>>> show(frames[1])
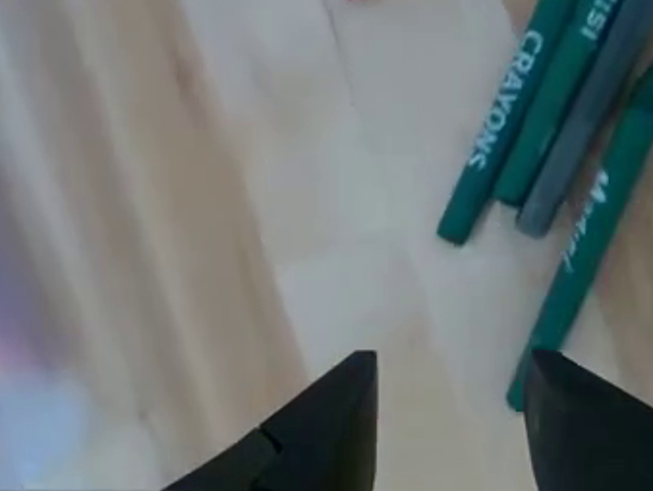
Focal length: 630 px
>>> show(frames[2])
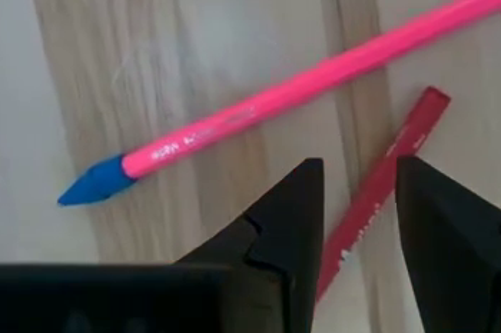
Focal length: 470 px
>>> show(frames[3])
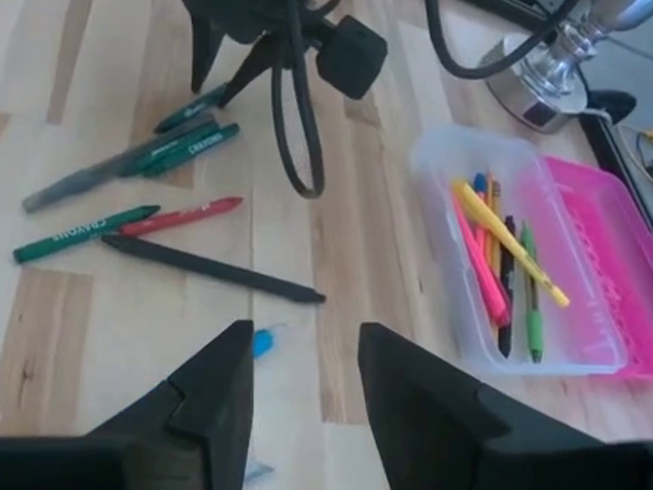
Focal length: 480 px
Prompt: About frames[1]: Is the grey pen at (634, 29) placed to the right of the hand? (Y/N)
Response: Y

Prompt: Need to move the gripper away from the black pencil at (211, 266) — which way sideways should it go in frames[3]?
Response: right

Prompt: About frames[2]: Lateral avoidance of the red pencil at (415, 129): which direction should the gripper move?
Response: left

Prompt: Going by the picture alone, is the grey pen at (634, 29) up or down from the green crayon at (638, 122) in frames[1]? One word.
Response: up

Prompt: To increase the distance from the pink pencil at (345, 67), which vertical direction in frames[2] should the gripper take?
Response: down

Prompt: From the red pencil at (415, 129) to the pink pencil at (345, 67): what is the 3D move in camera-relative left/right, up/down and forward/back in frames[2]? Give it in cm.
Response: 2.1 to the left, then 1.8 up, then 0.2 back

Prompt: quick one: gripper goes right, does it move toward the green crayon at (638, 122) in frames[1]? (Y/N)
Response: Y

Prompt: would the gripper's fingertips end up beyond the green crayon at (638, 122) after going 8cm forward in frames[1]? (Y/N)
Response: Y

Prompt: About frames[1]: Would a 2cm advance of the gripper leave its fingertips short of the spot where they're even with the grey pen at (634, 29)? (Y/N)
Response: Y

